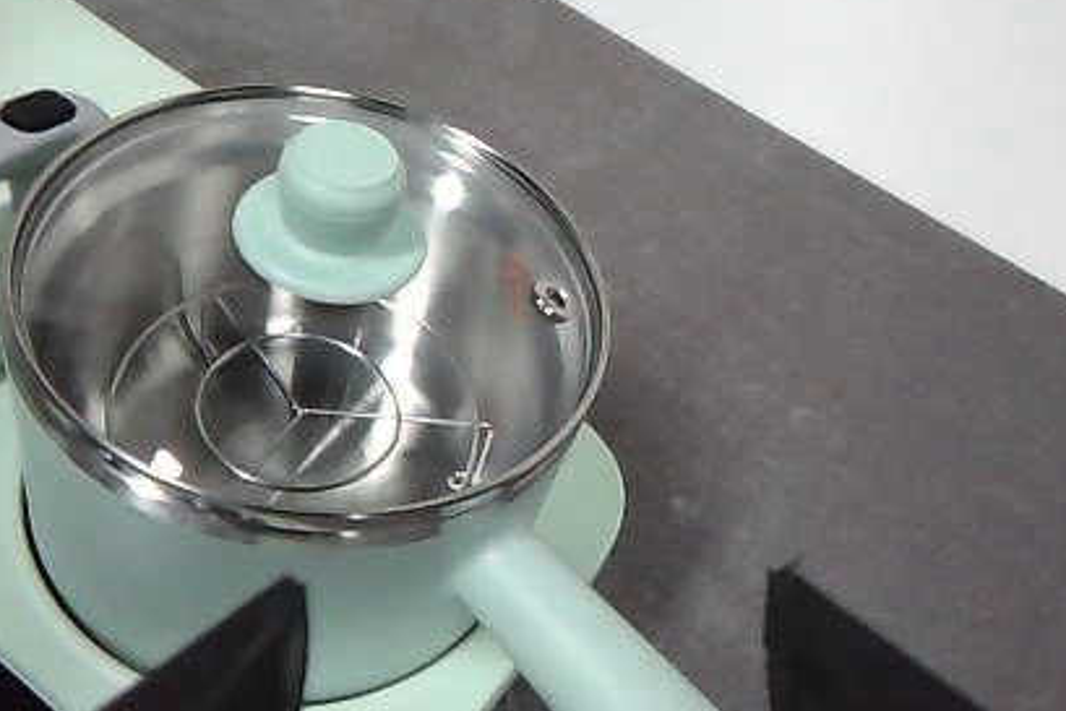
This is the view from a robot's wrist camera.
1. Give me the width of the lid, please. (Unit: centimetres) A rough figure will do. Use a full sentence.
The lid measures 15 cm across.
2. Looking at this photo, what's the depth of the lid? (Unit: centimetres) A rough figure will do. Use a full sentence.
The lid lies at roughly 37 cm from the camera.
